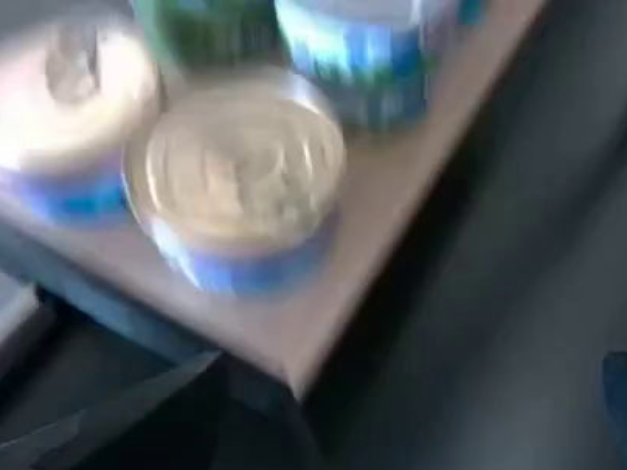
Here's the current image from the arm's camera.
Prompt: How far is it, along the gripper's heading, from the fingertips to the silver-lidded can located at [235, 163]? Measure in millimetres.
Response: 119mm

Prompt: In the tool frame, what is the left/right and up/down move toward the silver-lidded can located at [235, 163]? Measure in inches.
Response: 2.7in to the left, 1.2in up

